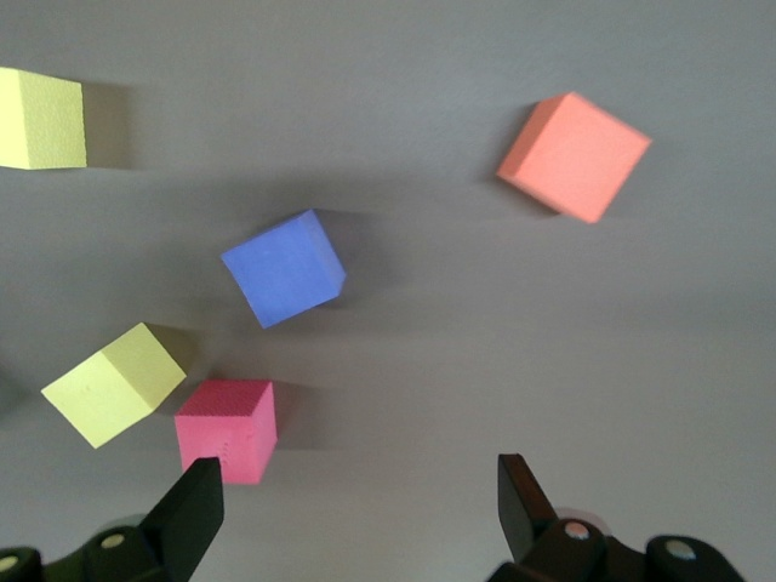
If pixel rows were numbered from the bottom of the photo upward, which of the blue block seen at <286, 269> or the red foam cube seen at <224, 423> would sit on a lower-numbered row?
The red foam cube.
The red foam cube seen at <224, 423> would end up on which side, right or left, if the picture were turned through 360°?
Left.
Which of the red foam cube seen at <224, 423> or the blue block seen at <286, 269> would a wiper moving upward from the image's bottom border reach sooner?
The red foam cube.
